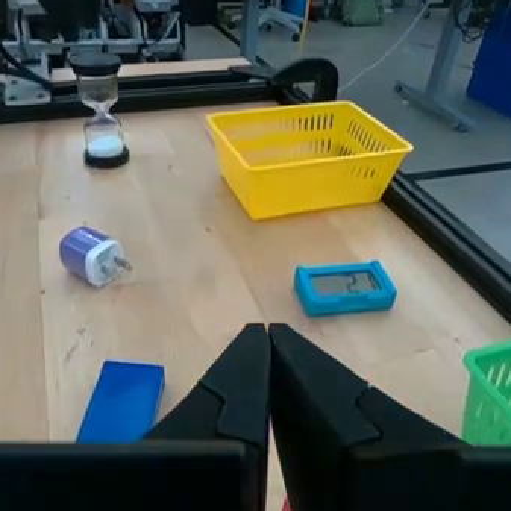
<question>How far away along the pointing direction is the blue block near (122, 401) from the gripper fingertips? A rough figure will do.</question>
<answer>5 inches</answer>
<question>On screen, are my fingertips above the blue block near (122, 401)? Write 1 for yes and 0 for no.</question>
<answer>1</answer>
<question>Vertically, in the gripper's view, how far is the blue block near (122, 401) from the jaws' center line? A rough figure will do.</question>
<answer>down by 4 inches</answer>
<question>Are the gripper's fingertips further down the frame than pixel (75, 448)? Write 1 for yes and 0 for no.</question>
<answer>0</answer>
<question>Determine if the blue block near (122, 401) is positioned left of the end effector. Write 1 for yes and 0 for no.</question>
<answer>1</answer>
